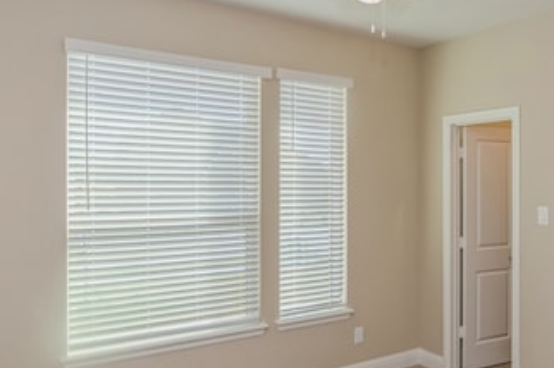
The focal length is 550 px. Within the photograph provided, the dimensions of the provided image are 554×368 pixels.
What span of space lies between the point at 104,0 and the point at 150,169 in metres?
0.99

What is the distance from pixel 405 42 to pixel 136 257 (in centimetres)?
258

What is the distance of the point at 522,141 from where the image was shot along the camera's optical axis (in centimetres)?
364

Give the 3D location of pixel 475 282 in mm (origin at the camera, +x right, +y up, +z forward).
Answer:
(1642, -820, 4364)

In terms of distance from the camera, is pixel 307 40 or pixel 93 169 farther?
pixel 307 40

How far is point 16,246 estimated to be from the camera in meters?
3.18

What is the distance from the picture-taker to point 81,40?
130 inches

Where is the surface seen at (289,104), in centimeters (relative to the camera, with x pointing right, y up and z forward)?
(11, 57, 397)

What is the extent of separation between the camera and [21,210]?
3196 mm

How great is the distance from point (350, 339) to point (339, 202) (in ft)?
3.52

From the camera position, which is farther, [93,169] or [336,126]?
[336,126]

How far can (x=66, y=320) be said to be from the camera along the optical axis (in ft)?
10.8

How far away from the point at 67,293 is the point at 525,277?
113 inches

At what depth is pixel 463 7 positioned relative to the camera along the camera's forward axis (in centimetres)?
344

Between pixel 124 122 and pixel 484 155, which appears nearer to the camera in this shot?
pixel 124 122

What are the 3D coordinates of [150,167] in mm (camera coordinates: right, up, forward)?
(-732, 96, 3495)

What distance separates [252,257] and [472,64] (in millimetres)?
2176

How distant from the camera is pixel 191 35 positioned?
3.64 meters

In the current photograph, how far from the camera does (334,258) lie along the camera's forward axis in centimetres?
419

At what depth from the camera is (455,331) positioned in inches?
169

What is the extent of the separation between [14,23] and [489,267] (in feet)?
12.1
